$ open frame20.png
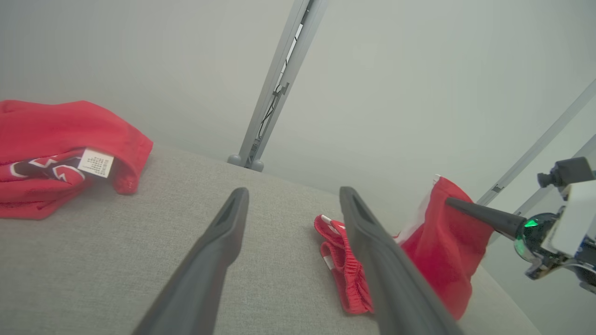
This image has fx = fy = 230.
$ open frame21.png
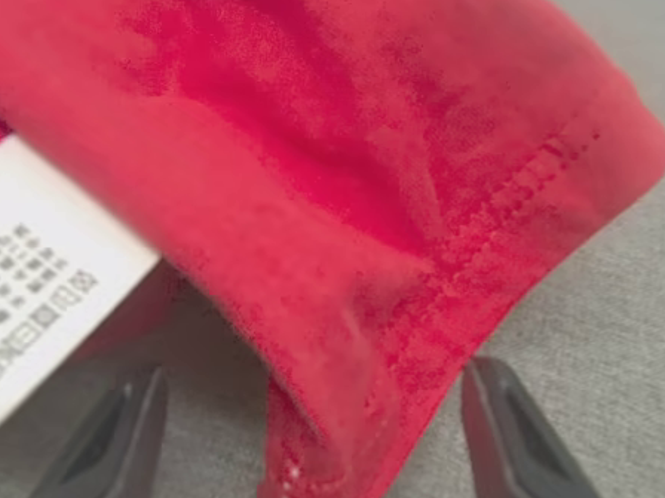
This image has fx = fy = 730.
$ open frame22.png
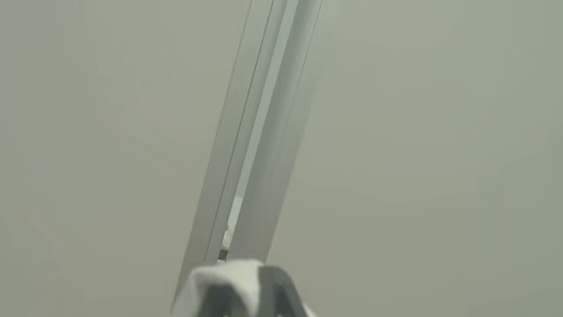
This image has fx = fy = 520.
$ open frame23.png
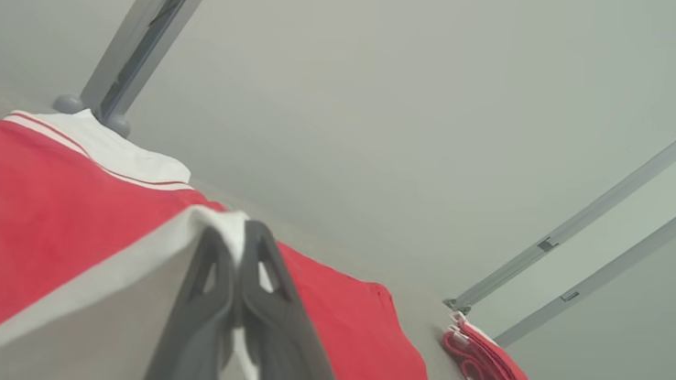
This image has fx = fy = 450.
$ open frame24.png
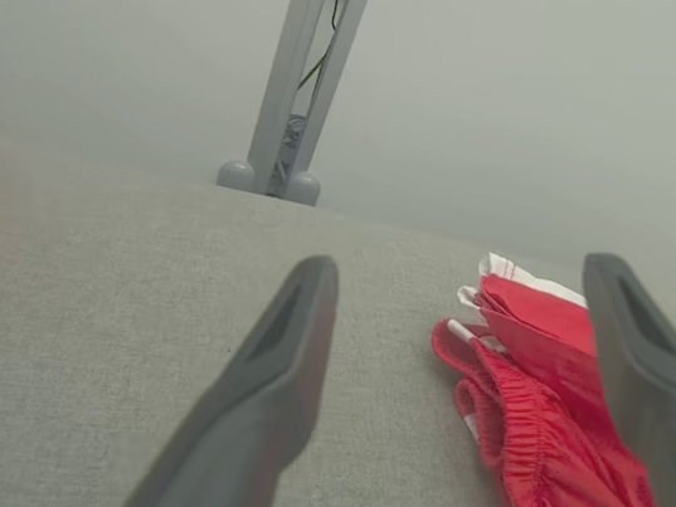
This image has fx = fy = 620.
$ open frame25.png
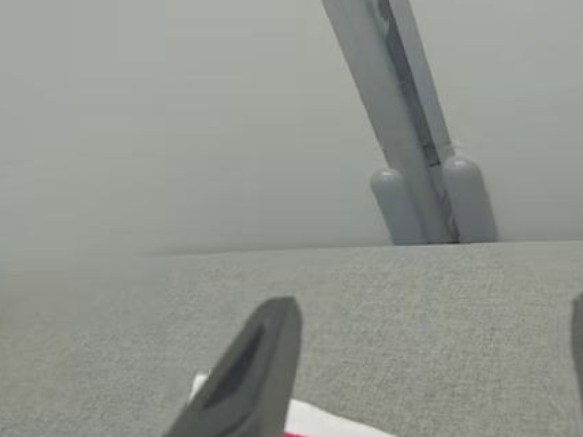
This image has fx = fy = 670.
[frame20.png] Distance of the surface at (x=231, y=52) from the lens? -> 57.5 cm
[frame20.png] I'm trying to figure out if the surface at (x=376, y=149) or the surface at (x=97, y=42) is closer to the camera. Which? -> the surface at (x=97, y=42)
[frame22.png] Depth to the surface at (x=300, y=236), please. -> 48.0 cm
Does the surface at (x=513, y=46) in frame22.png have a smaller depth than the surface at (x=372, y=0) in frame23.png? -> yes
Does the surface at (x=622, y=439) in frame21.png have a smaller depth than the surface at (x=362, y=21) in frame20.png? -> yes
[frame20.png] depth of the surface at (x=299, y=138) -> 73.5 cm
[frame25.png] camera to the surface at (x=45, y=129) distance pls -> 85.5 cm
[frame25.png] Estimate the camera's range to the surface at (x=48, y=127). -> 85.0 cm
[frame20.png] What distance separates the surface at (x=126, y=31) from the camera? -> 51.6 cm
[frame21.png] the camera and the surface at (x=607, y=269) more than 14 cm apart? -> yes
